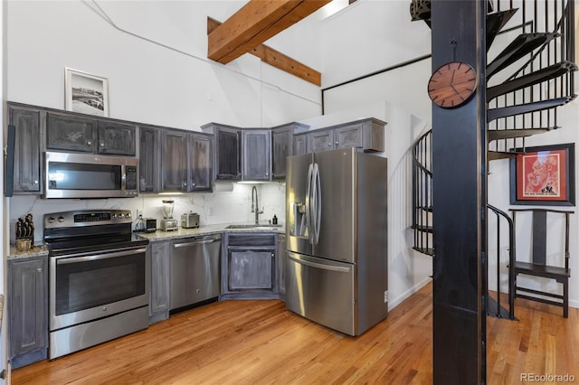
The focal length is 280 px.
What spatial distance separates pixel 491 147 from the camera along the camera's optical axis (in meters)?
4.02

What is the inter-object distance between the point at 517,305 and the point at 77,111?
5.70 m

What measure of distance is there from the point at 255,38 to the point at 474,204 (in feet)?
10.8

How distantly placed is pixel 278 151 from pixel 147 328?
276cm

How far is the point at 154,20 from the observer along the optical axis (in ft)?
12.2

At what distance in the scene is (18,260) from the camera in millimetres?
2287

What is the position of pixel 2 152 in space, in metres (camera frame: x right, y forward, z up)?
(-1.02, 1.00, 0.14)

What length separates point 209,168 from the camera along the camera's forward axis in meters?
3.92

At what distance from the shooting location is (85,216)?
2.93 m

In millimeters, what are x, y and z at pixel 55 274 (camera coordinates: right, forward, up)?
(-2036, 2445, -713)

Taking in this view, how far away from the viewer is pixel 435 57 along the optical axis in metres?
1.90

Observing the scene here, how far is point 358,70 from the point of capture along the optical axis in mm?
5426

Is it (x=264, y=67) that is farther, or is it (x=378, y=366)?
(x=264, y=67)

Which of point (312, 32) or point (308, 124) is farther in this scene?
point (312, 32)

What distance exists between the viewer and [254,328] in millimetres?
3000

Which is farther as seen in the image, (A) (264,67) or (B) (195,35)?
(A) (264,67)

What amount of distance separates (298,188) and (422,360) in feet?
6.64

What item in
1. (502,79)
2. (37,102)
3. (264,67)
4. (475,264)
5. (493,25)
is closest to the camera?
(475,264)

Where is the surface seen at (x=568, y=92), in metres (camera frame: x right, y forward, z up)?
(2.94, 2.96, 1.05)

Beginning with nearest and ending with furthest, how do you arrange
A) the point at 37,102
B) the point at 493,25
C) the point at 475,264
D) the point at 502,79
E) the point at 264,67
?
the point at 475,264
the point at 493,25
the point at 37,102
the point at 502,79
the point at 264,67

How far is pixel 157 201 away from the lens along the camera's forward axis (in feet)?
12.3

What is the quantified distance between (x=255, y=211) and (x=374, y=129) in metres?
2.30

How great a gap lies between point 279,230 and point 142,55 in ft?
9.44
